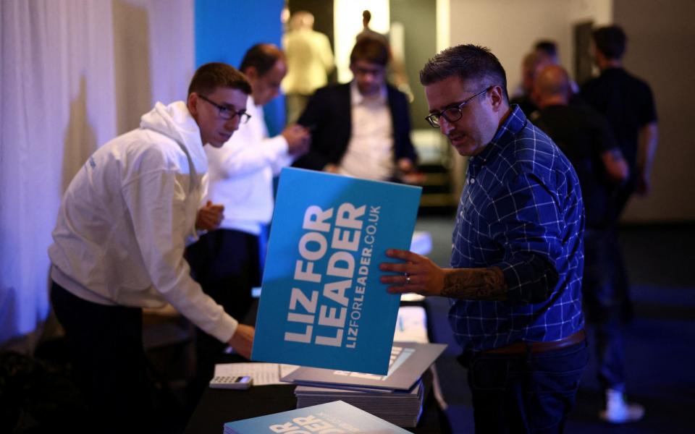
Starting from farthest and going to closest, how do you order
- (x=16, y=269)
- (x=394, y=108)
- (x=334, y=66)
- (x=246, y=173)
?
(x=334, y=66) > (x=394, y=108) > (x=246, y=173) > (x=16, y=269)

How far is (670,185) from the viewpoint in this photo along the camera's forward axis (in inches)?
330

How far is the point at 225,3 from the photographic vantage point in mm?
3883

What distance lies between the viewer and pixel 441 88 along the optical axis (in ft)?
4.99

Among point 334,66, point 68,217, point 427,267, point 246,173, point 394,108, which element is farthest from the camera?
point 334,66

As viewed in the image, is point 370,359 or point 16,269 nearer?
point 370,359

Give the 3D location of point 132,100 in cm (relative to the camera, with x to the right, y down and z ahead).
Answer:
(-87, -47, 302)

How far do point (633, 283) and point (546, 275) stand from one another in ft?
15.9

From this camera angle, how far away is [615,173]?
3.33 m

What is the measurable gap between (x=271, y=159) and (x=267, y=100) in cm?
34

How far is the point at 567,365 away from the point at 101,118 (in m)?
1.93

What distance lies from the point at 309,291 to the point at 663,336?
12.2ft

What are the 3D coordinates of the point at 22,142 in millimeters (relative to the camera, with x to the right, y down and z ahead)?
(-1026, -236, 2367)

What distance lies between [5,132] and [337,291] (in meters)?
1.42

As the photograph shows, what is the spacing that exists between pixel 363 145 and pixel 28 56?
190cm

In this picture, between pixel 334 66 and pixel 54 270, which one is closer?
pixel 54 270

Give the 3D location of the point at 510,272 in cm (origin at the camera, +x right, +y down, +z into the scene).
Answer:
(31, 10, 142)

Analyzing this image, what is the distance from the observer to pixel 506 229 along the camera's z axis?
1.48m

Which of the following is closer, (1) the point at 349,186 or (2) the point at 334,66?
(1) the point at 349,186

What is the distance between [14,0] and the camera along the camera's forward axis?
2283 millimetres

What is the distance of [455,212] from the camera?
10.0m

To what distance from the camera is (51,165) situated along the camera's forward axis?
100 inches

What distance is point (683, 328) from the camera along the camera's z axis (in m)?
4.70
